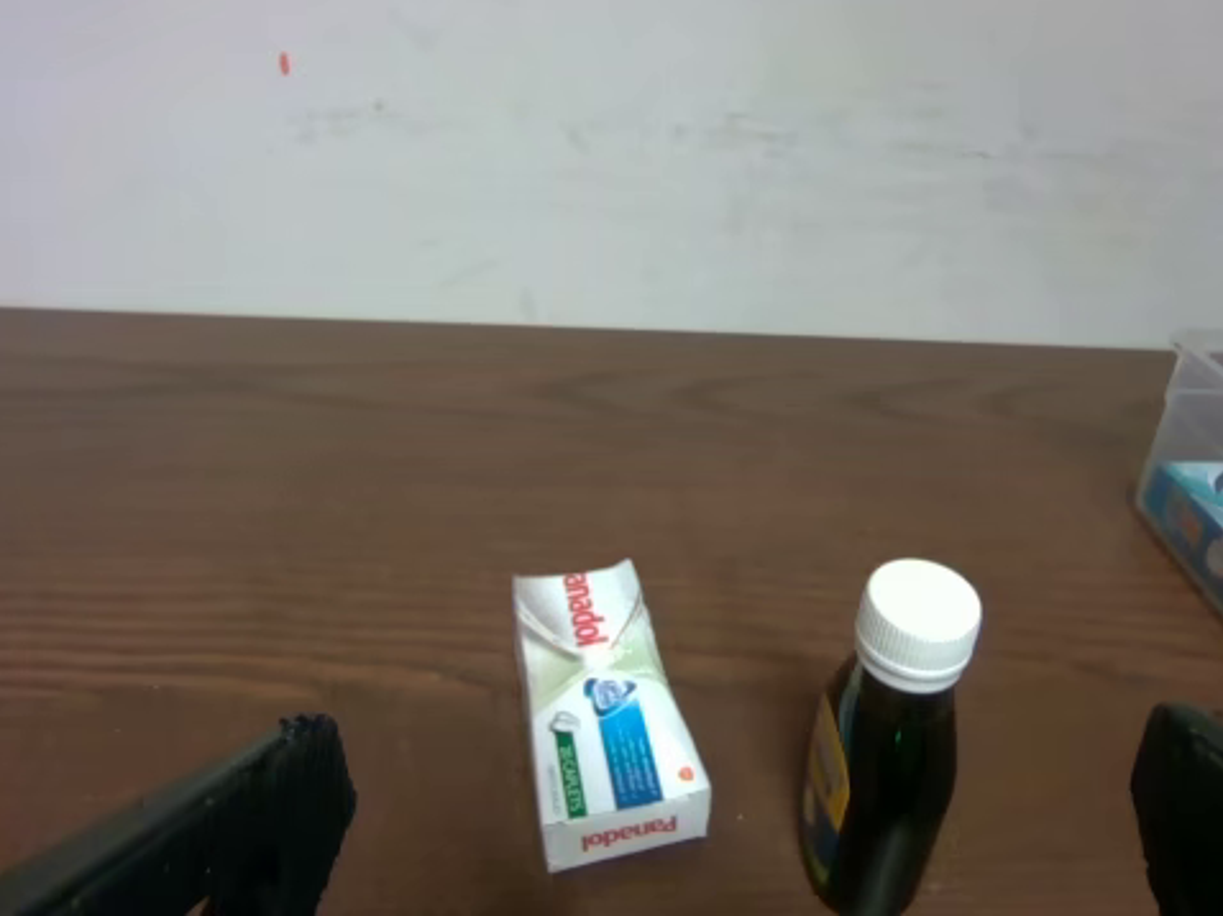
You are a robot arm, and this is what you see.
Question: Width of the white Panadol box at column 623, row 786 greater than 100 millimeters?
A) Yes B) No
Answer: B

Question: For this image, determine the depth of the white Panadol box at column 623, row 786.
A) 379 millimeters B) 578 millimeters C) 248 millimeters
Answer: C

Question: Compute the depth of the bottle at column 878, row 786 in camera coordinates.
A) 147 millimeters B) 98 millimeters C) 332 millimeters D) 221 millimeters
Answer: D

